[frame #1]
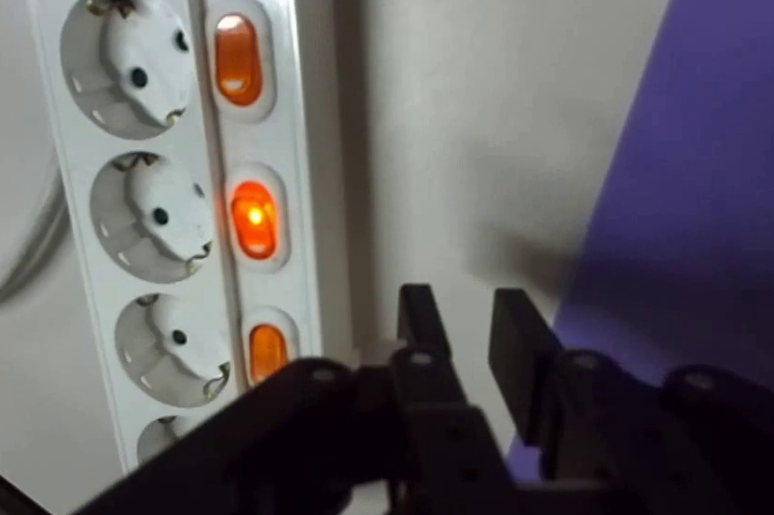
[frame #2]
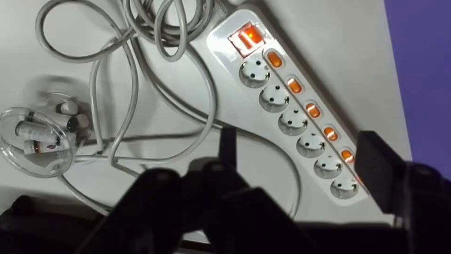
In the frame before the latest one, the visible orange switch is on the left.
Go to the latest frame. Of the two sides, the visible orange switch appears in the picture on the right.
